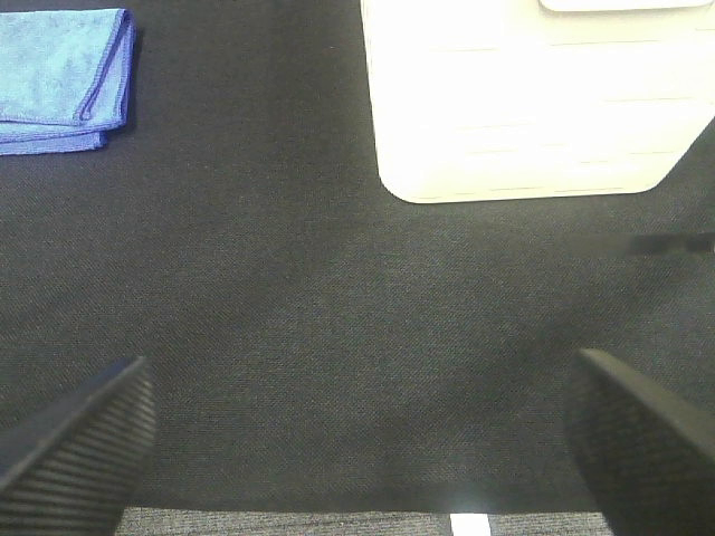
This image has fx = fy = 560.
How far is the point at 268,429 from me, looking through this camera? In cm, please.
About 33.3 cm
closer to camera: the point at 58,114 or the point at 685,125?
The point at 685,125
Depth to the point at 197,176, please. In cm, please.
About 44.1 cm
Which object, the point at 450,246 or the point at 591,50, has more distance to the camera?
The point at 450,246
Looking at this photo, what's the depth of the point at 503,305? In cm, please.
About 37.5 cm
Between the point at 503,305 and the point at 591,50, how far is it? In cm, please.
About 16.5 cm
